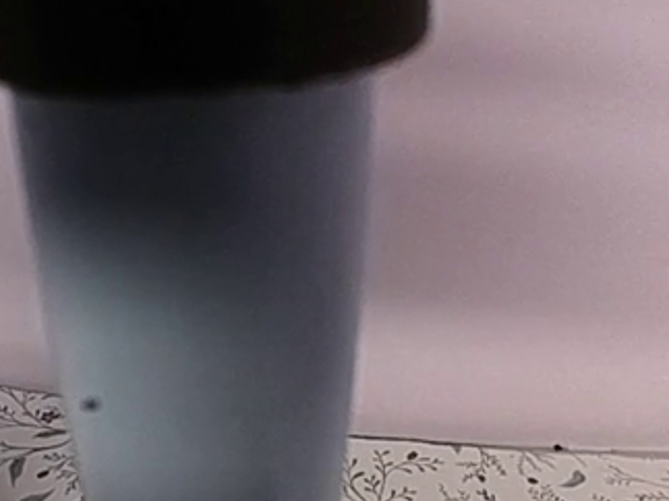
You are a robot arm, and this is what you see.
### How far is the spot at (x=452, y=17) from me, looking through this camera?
44.4 centimetres.

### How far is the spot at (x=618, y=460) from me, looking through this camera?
57.0 centimetres.

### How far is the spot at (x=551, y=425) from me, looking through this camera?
59.2 centimetres.

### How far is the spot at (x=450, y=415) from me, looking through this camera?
59.0 centimetres.

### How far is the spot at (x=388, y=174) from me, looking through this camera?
49.7 centimetres.

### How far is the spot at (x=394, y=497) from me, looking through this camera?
52.9 centimetres.

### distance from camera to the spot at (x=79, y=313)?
4.0 centimetres.

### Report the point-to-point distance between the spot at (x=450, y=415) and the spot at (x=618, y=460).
15.8 centimetres.

